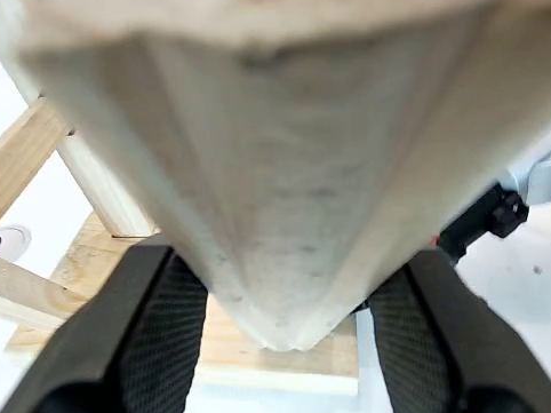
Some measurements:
- the surface at (x=423, y=249) ↔ the surface at (x=164, y=243) distance (m): 0.056
- nearer of the surface at (x=352, y=348) and the surface at (x=298, y=300): surface at (x=298, y=300)
- the surface at (x=298, y=300) / the surface at (x=437, y=301) distance (m): 0.028
- estimated depth of the surface at (x=437, y=301) (m): 0.060
- viewer distance to the surface at (x=164, y=243) (m): 0.076
- the surface at (x=423, y=249) distance from lens (m): 0.072
